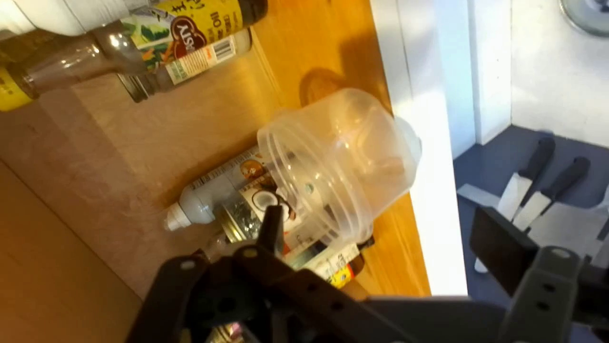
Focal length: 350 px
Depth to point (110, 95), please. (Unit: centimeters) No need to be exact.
39 centimeters

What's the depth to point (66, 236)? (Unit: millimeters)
400 millimeters

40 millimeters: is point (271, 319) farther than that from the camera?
yes

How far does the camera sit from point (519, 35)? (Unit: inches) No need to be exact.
28 inches

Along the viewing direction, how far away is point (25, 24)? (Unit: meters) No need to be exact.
0.20 meters

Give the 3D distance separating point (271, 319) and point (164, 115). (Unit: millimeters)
385 millimeters

